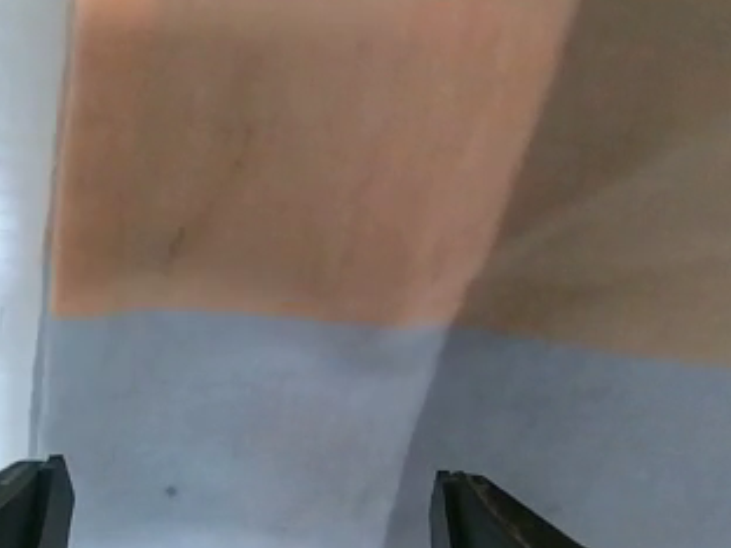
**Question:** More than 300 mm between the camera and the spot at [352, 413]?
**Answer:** Nope.

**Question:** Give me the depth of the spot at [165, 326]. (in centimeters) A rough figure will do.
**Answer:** 15

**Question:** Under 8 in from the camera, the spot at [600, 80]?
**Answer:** Yep.

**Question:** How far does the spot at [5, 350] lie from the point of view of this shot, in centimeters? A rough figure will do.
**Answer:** 15

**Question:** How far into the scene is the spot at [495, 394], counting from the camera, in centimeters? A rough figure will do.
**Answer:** 17

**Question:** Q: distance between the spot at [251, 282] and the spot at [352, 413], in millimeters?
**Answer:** 34

